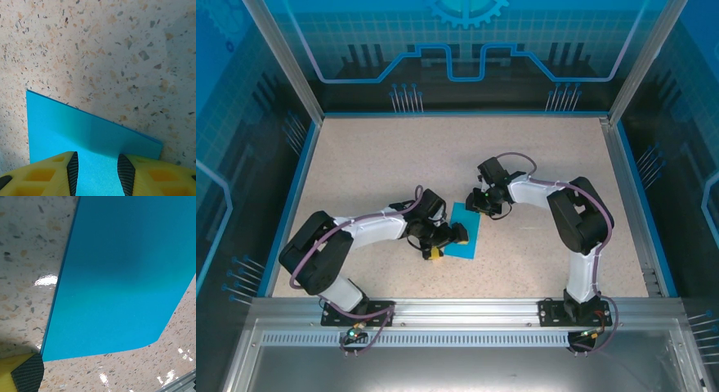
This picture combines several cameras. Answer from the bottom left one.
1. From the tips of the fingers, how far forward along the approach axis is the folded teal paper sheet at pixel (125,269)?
approx. 0.022 meters
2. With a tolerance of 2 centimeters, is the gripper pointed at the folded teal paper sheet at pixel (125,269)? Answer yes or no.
no
